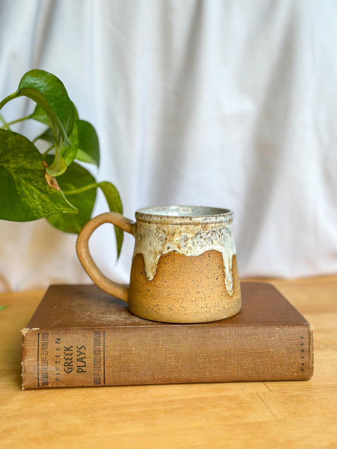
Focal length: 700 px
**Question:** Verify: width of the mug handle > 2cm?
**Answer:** Yes.

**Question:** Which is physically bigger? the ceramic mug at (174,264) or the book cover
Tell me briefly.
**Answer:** The book cover, at its longest.

